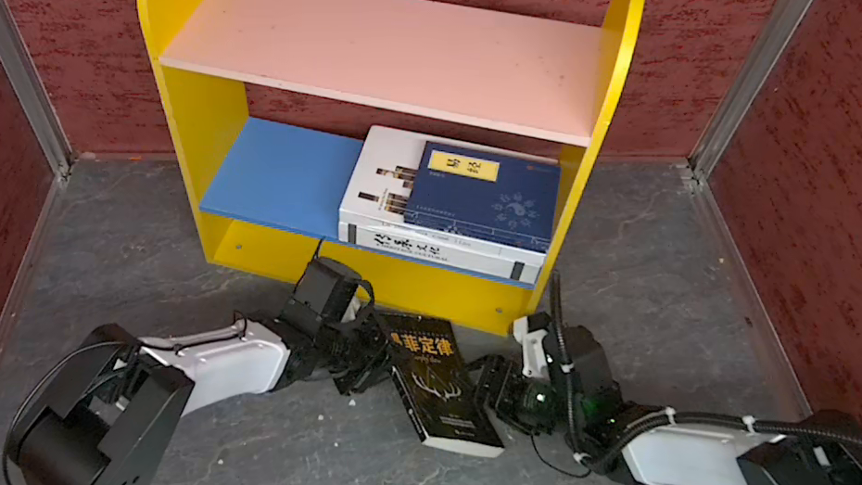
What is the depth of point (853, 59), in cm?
92.3
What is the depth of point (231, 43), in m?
0.80
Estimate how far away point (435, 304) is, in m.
1.03
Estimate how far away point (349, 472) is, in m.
0.88
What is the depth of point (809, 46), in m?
1.01
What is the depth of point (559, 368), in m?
0.74
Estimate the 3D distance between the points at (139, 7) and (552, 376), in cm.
61.7
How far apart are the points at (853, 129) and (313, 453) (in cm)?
85.8
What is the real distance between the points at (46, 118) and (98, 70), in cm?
14.2
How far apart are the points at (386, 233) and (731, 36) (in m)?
0.68
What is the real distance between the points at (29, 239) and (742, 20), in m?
1.25
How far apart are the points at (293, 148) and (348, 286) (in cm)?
37.9
